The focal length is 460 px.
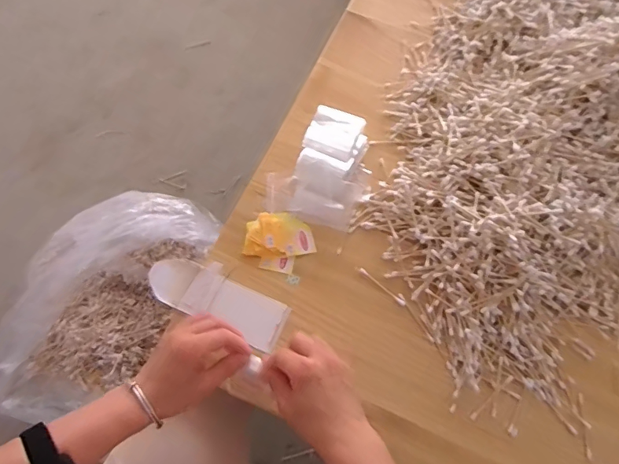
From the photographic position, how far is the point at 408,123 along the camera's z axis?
0.649 metres

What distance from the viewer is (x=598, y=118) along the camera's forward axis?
2.011 feet

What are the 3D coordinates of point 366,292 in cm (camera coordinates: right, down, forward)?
(6.9, 7.4, 56.3)

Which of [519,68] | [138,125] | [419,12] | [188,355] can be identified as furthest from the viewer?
[138,125]

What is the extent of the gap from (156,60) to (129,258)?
645 mm

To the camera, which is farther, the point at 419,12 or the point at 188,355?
the point at 419,12

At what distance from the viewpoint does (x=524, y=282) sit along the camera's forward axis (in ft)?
1.761

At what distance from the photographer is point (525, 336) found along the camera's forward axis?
53.4 centimetres

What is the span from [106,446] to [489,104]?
0.586 m

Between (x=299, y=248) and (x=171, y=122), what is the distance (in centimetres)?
72.1

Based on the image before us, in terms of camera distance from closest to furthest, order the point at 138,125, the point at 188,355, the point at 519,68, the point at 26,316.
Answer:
1. the point at 188,355
2. the point at 519,68
3. the point at 26,316
4. the point at 138,125

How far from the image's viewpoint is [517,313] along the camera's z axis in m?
0.538

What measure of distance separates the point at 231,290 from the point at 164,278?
3.26 inches

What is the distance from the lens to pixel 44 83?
1181 millimetres

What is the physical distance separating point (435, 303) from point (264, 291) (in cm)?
20.4

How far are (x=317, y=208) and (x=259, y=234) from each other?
0.270ft

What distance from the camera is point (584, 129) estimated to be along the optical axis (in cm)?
60.6

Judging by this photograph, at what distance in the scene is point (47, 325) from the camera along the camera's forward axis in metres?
0.846

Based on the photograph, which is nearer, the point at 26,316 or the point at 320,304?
the point at 320,304

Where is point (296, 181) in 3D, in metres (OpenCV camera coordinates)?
(-0.017, -0.066, 0.597)

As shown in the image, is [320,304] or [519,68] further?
[519,68]

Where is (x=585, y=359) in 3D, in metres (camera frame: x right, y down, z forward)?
(0.312, 0.145, 0.539)

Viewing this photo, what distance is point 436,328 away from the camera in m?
0.550
